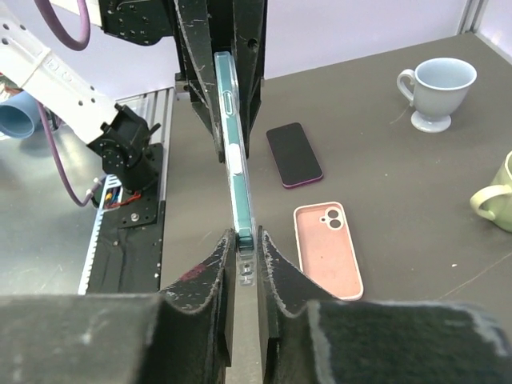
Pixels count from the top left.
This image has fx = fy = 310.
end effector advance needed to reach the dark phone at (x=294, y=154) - 33.3 centimetres
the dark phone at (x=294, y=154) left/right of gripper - right
